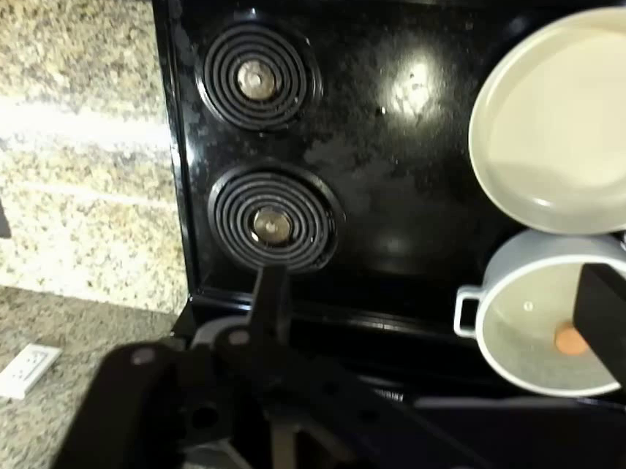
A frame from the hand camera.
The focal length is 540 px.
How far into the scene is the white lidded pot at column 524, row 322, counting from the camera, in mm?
774 mm
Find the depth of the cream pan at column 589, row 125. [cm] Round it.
69 cm
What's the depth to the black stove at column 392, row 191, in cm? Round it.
81 cm
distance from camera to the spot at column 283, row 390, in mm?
92 mm
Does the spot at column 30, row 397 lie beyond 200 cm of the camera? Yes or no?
No
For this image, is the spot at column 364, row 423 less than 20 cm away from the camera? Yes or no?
Yes
